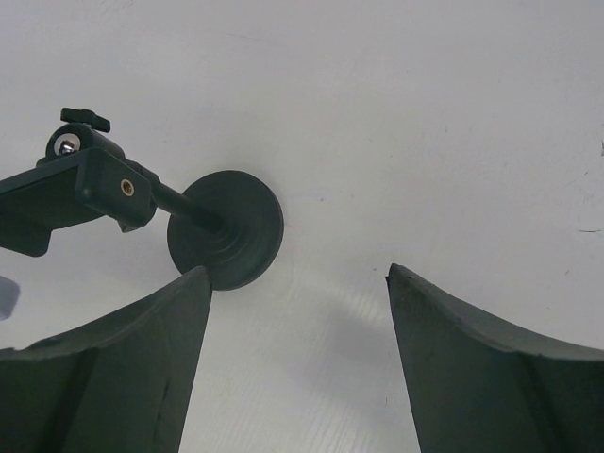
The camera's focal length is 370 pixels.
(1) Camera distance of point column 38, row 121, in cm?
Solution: 45.0
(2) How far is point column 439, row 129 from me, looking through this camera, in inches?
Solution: 12.7
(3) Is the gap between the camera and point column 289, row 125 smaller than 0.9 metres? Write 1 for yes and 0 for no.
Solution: 1
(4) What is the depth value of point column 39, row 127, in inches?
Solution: 17.5
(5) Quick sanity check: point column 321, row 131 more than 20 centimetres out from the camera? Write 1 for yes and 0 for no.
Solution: 1
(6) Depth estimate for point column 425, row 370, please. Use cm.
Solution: 10.6
